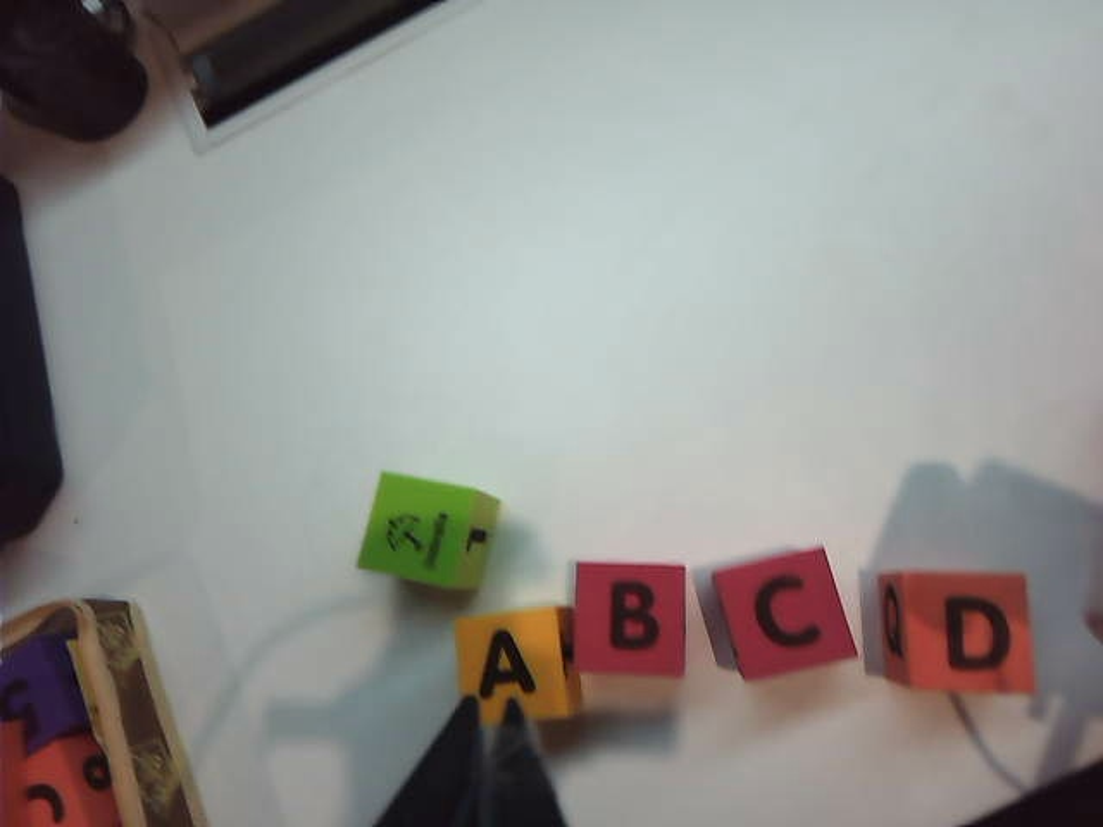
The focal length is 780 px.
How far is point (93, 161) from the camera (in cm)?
54.2
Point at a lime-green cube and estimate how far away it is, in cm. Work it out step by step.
Position in the image: (431, 529)
Endpoints: (371, 516), (488, 546)
Apparent size = sqrt((488 - 371)^2 + (546 - 516)^2) = 121 px
Real size ≈ 6.3 cm
Depth = focal length * real size / apparent size = 780 * 6.3 / 121 = 40.6 cm
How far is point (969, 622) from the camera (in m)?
0.336
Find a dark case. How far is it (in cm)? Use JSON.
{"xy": [28, 438], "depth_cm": 46.4}
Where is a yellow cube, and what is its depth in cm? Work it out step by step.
Position in the image: (510, 653)
Endpoints: (459, 670), (569, 661)
Apparent size = sqrt((569 - 459)^2 + (670 - 661)^2) = 110 px
Real size ≈ 5.2 cm
Depth = focal length * real size / apparent size = 780 * 5.2 / 110 = 36.9 cm
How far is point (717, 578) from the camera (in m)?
0.358
